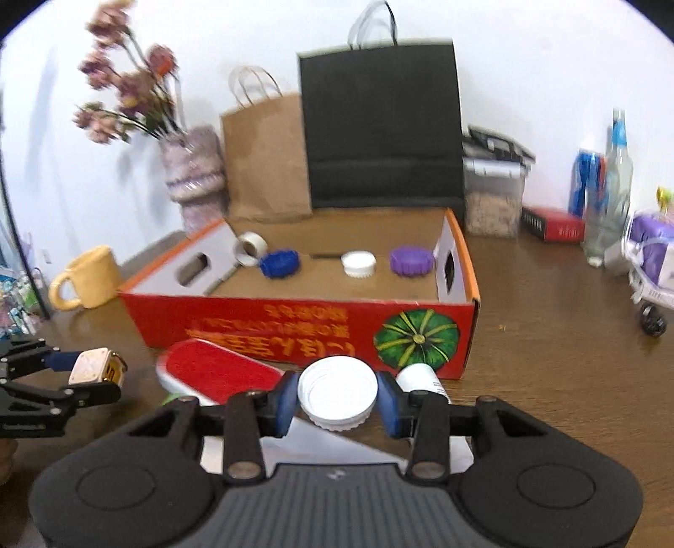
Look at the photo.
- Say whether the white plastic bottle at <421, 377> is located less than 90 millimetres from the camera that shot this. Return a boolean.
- false
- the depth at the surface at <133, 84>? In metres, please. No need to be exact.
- about 0.37 metres
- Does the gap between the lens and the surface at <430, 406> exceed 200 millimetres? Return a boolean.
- false
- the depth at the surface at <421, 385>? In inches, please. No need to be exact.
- about 8 inches
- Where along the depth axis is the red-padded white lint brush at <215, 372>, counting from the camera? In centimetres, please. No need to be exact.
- about 22 centimetres
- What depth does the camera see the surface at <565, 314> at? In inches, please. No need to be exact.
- about 11 inches
